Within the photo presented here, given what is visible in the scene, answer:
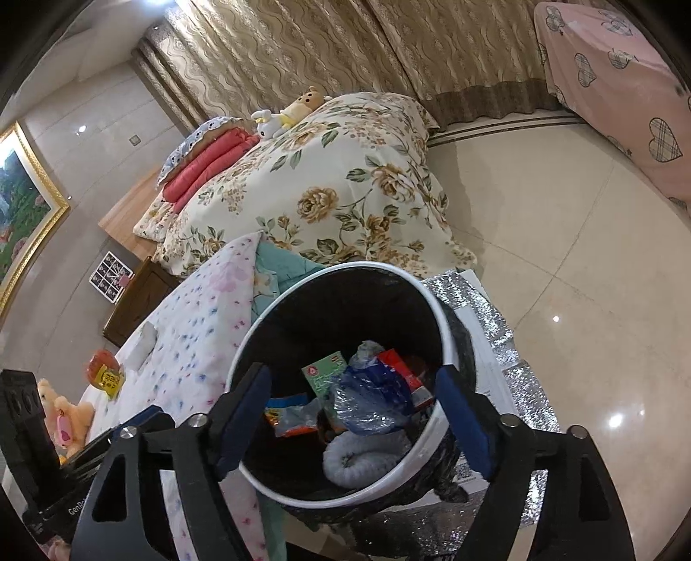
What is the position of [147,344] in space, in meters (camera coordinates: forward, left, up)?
(0.324, 0.321, -0.076)

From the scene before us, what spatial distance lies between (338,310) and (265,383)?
17.3 cm

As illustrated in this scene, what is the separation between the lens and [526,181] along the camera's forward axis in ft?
2.769

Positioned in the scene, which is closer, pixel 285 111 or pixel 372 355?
pixel 372 355

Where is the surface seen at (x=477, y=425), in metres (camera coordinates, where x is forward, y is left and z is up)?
(0.071, -0.040, -0.041)

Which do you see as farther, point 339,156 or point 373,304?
point 339,156

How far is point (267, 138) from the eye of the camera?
106.8 cm

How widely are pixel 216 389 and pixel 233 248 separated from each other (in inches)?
9.64

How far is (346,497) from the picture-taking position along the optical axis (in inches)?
4.62

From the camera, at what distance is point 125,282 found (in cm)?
117.1

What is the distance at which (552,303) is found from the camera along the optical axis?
1.766 ft

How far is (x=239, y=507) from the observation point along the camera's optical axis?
13.9cm

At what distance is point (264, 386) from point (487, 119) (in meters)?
1.968

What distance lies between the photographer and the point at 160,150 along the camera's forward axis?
1.552 m

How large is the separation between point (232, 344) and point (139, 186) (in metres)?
1.974

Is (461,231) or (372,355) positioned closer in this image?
(372,355)

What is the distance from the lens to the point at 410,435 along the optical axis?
19.2cm

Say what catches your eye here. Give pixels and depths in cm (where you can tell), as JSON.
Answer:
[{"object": "grey hose-like roll", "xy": [363, 458], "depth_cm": 19.0}, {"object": "orange snack pack", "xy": [104, 373]}, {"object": "crumpled blue plastic bag", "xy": [372, 401], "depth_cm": 16.5}, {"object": "orange wrapper", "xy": [290, 421], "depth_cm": 23.2}, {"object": "green packet", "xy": [322, 378], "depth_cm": 27.8}]
